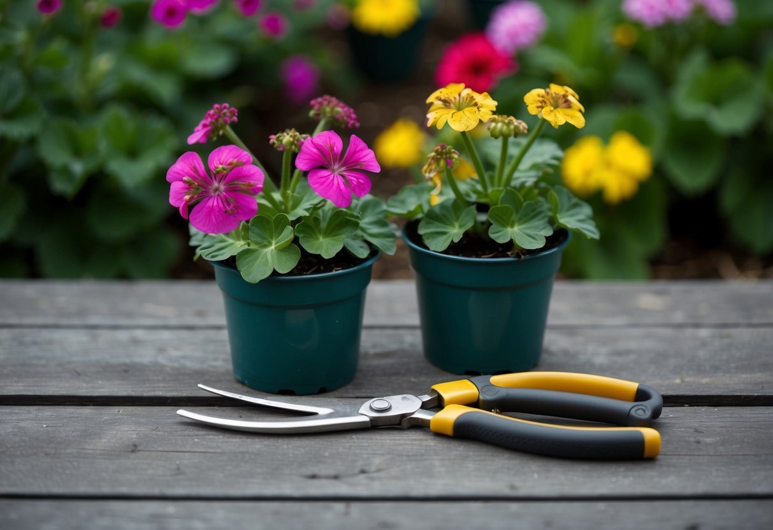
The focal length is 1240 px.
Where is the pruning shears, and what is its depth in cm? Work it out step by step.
Location: (486, 414)
Opposite edges: (181, 410), (656, 414)
Size in pixels = sqrt((656 - 181)^2 + (414 - 410)^2) = 475 px
Physical size ≈ 21.6 cm
Distance = focal length * physical size / size in pixels = 1240 * 21.6 / 475 = 56.4 cm
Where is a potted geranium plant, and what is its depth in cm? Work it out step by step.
Location: (287, 246)
Opposite edges: (273, 135), (308, 392)
Size in pixels = sqrt((308 - 273)^2 + (392 - 135)^2) = 259 px
Physical size ≈ 12.4 cm
Distance = focal length * physical size / size in pixels = 1240 * 12.4 / 259 = 59.4 cm
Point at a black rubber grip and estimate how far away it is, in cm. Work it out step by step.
Location: (552, 437)
Opposite edges: (454, 425), (659, 448)
Size in pixels = sqrt((659 - 454)^2 + (448 - 425)^2) = 206 px
Physical size ≈ 9.0 cm
Distance = focal length * physical size / size in pixels = 1240 * 9.0 / 206 = 54.2 cm
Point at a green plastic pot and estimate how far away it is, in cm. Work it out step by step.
Location: (295, 329)
Opposite edges: (229, 333), (362, 322)
Size in pixels = sqrt((362 - 229)^2 + (333 - 322)^2) = 133 px
Physical size ≈ 6.4 cm
Distance = focal length * physical size / size in pixels = 1240 * 6.4 / 133 = 59.7 cm
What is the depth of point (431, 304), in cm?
63.0
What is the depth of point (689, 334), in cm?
67.5
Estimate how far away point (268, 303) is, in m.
0.589
